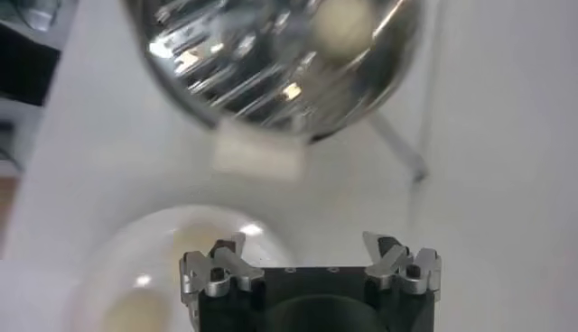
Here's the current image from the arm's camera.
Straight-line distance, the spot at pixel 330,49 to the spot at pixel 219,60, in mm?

Approximately 129 millimeters.

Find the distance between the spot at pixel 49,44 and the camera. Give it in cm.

It's 86.9 centimeters away.

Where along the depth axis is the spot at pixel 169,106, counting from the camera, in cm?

About 44.5 centimeters from the camera.

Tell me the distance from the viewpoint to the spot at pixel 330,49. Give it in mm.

Around 348 millimeters.

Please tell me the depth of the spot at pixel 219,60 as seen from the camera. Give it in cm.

About 32.2 centimeters from the camera.

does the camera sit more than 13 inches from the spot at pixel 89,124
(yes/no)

Yes.

